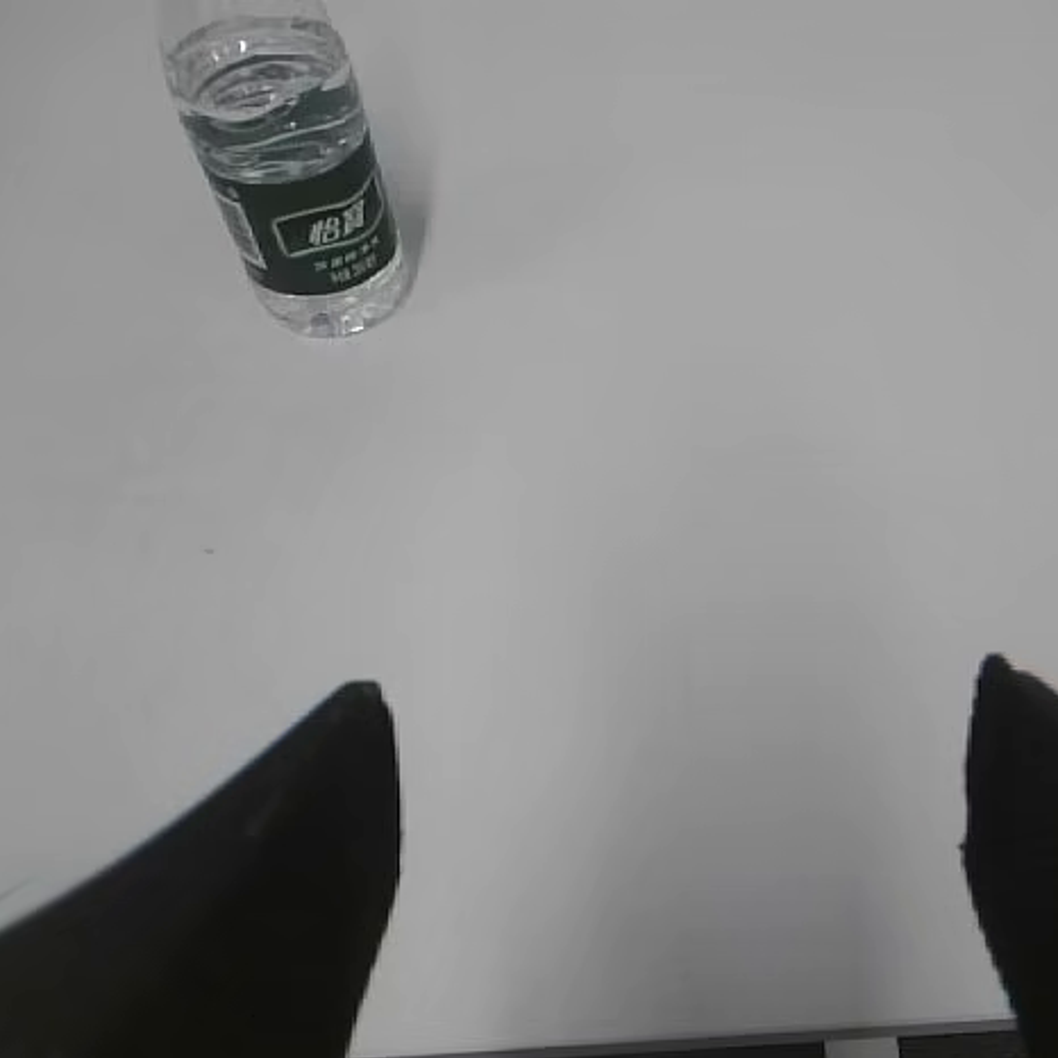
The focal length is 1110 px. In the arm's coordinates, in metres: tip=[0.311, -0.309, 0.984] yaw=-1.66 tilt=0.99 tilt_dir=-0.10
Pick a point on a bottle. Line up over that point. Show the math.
Bottle: at (294, 180)
Where the gripper would land: (661, 1029)
Gap right in the image ≈ -0.124 m
Gap up in the image ≈ 0.258 m
Image right, in the arm's axes = (cos(yaw), sin(yaw)) = (cos(-1.66), sin(-1.66)) = (-0.089, -0.996)
Image up, in the arm's axes = (-sin(yaw), cos(yaw)) = (0.996, -0.089)
Move = gap right · image right + gap up · image up = -0.124 · (-0.089, -0.996) + 0.258 · (0.996, -0.089) = (0.268, 0.101) m
Target = tip + move = (0.311, -0.309) + (0.268, 0.101) = (0.579, -0.208) m
Distance to move = √(0.268² + 0.101²) = 0.286 m
Already lined up (within 0.02 m)? 0.286 ≥ 0.02, so no
